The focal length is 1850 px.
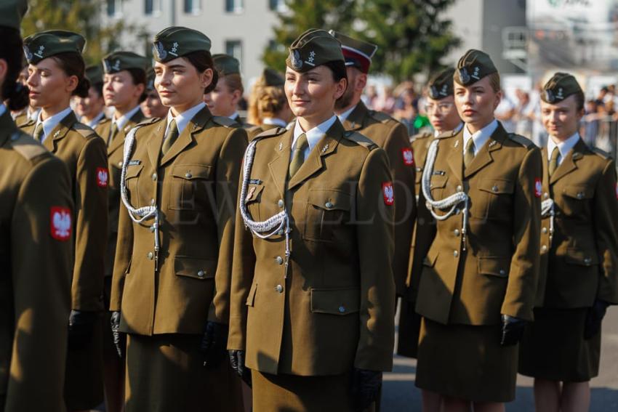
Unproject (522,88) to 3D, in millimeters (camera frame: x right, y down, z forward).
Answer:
(5497, -3034, 47681)

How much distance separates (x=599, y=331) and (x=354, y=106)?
6.85 ft

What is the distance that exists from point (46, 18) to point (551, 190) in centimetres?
3351

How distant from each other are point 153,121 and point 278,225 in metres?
1.84

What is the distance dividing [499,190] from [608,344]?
6944mm

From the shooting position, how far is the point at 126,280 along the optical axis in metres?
8.82

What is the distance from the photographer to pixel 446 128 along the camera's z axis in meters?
13.2

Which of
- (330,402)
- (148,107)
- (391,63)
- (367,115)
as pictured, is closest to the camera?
(330,402)

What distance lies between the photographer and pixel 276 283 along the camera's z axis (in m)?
7.64

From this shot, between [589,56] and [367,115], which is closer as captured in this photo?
[367,115]

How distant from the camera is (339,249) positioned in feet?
24.7

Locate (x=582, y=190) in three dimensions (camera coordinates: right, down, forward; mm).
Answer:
(1665, -98, 11285)

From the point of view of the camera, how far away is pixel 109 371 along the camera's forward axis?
1117 cm

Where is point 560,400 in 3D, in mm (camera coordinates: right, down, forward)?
(1591, 1230, 11689)

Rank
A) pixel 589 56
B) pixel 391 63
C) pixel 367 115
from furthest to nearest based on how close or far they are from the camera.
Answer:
pixel 391 63, pixel 589 56, pixel 367 115

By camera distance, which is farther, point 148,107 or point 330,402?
point 148,107

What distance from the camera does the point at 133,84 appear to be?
12653 mm

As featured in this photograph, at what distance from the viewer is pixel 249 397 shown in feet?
40.4

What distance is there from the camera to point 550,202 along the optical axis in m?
11.4

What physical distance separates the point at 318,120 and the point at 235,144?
0.94 meters

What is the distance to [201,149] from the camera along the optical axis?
8.64 meters

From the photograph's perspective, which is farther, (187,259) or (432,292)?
(432,292)

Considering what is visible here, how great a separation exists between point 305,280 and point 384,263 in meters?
0.33
